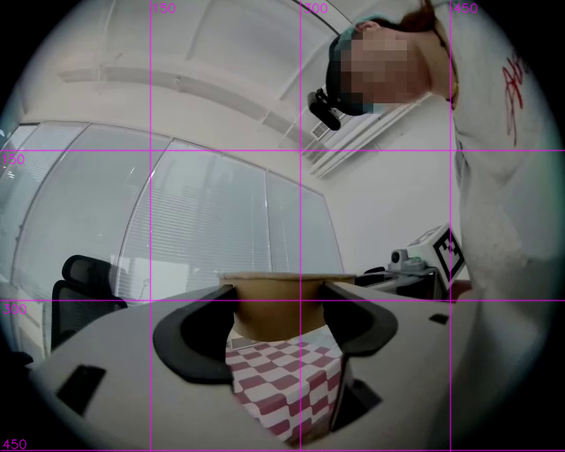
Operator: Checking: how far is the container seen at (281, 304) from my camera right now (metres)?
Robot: 0.08 meters.
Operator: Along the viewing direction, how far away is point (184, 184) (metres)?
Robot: 0.90 meters.
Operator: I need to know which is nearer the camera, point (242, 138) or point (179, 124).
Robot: Point (179, 124).
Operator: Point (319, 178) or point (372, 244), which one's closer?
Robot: Point (372, 244).
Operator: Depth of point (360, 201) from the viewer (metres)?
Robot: 1.80 meters.
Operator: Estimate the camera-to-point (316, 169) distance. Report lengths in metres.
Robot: 2.20 meters.
